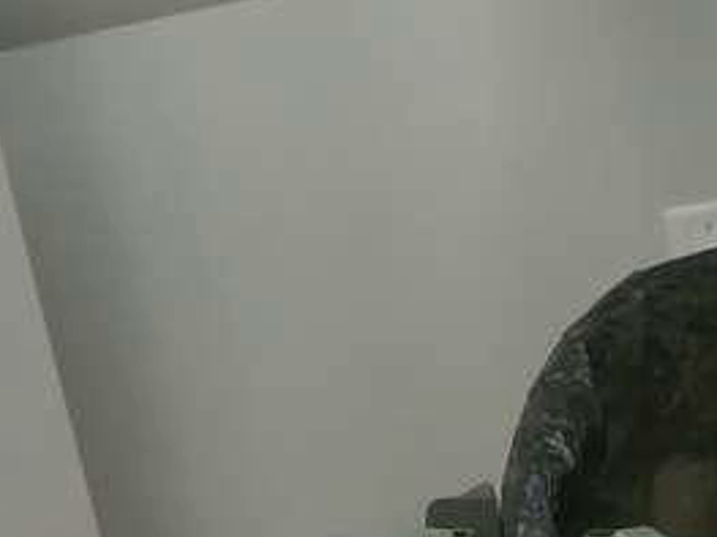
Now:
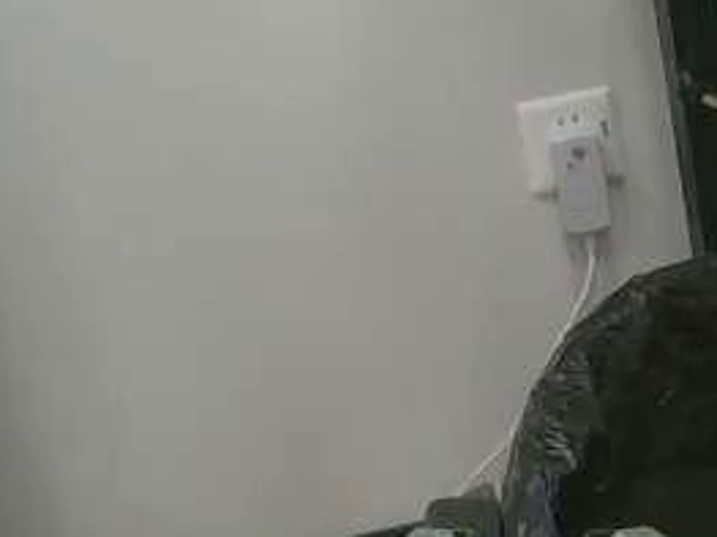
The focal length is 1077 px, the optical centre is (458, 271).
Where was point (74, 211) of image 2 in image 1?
[238, 301]
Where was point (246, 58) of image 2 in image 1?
[405, 161]
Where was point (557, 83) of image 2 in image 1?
[706, 189]
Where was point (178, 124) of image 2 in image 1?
[338, 221]
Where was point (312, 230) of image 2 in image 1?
[461, 326]
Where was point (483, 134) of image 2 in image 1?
[632, 238]
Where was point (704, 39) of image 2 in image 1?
out of view
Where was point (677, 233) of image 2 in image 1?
out of view
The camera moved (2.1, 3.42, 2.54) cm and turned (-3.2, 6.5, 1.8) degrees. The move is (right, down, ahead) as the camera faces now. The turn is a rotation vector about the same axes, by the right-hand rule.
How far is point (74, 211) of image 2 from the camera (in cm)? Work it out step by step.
Same point in image 1: (238, 301)
Lens distortion: small
Corrected for the turn = (238, 301) rotated by (3.2, -6.5, -1.8) degrees = (107, 250)
Disparity in y = 250 - 211 = 39 px
Pixels from centre = 250 - 271 = -21 px
Depth = (focal length * move down - pixels from centre * move ahead) / disparity = (1077 * 3.42 - (-21) * 2.54) / 39 = (3683.34 - (-53.34)) / 39 = 3736.68 / 39 = 95.8 cm
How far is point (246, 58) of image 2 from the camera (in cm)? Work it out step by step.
Same point in image 1: (405, 161)
Lens distortion: small
Corrected for the turn = (405, 161) rotated by (3.2, -6.5, -1.8) degrees = (276, 102)
Disparity in y = 102 - 58 = 44 px
Pixels from centre = 102 - 271 = -169 px
Depth = (focal length * move down - pixels from centre * move ahead) / disparity = (1077 * 3.42 - (-169) * 2.54) / 44 = (3683.34 - (-429.26)) / 44 = 4112.6 / 44 = 93.5 cm
